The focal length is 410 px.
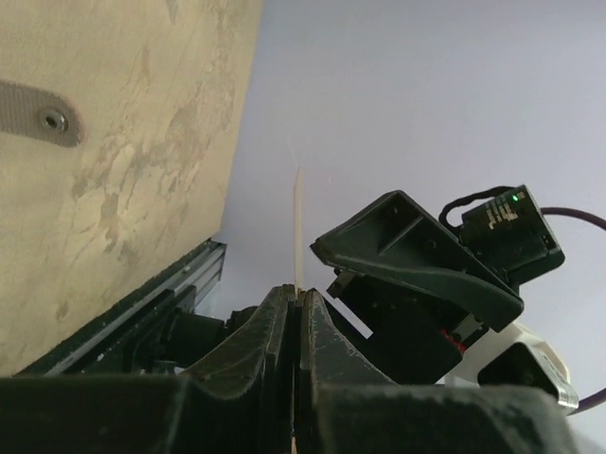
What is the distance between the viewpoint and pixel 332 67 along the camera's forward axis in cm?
70.8

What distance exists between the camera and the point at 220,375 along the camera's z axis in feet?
0.236

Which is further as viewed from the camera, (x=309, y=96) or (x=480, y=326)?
(x=309, y=96)

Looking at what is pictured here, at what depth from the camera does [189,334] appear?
46.6cm

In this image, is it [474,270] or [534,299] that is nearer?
[474,270]

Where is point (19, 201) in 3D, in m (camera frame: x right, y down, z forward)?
(-0.138, -0.012, 0.203)

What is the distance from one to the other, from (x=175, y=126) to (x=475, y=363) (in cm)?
32.7

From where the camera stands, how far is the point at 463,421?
0.101ft

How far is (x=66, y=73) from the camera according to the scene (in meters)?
0.216

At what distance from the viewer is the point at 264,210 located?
2.467 ft

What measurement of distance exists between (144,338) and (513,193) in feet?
1.165

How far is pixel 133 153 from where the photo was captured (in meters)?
0.316

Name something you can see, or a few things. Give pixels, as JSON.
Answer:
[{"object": "card", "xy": [296, 222]}]

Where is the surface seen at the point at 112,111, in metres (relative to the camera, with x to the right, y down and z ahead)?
(-0.124, -0.076, 0.270)

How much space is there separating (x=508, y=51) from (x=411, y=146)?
0.757ft

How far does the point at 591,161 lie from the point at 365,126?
1.342 ft

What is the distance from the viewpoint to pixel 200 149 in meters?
0.490

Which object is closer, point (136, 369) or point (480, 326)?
point (480, 326)
